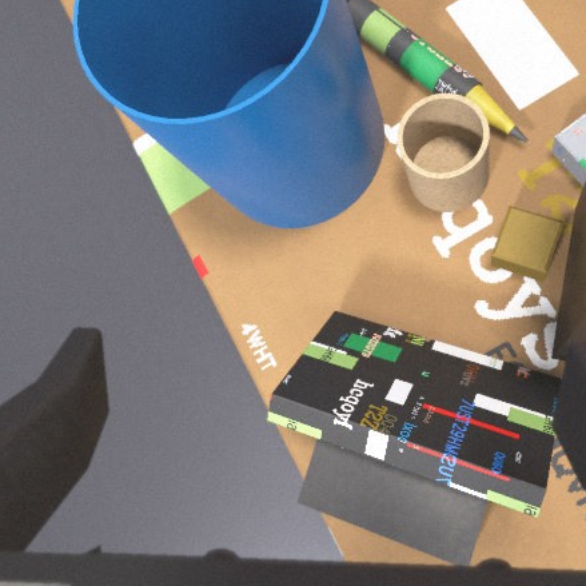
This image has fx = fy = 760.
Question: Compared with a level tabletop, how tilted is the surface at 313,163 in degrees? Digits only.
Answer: 90

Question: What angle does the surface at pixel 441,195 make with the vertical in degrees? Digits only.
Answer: 0

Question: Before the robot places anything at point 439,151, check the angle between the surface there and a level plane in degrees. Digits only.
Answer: 0

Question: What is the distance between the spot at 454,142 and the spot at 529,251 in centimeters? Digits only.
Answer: 6.7

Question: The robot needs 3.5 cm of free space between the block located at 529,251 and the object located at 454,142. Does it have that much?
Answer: no

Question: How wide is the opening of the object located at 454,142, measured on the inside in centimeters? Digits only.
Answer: 3.3

